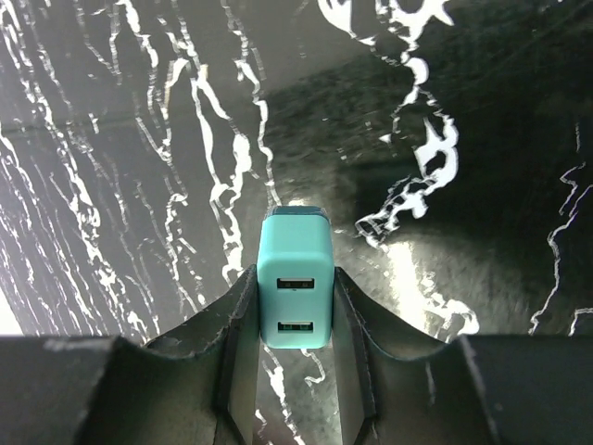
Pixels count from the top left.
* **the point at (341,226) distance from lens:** 0.180 metres
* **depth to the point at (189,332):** 0.081 metres
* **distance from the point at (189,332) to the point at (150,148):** 0.203 metres
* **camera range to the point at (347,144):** 0.163 metres
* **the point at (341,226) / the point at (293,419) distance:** 0.165 metres
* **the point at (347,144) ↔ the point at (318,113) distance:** 0.020 metres
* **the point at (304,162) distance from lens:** 0.180 metres
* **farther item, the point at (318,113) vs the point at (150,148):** The point at (150,148)
